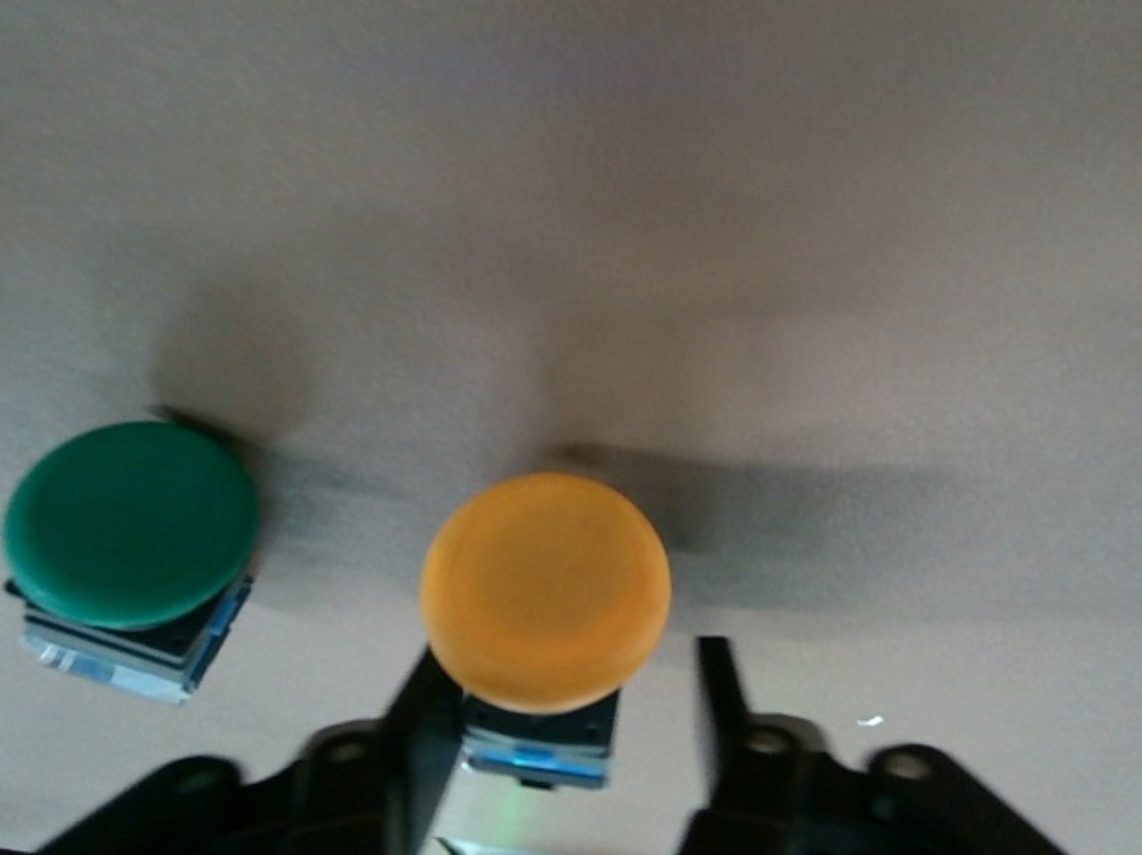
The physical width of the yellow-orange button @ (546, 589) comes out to 36 mm.
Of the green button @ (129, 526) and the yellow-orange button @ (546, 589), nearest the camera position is the yellow-orange button.
